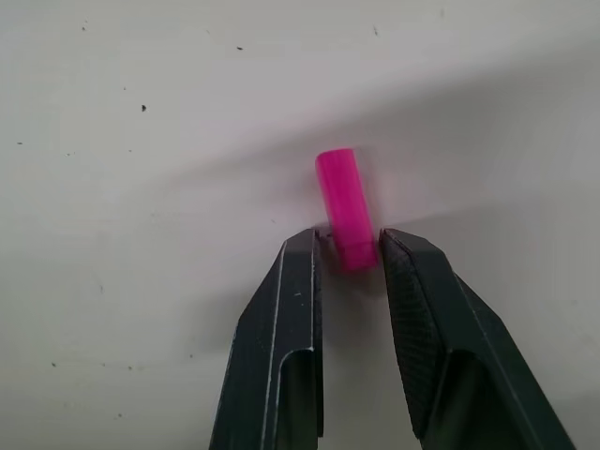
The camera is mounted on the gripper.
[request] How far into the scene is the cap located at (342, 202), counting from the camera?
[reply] 9.2 centimetres
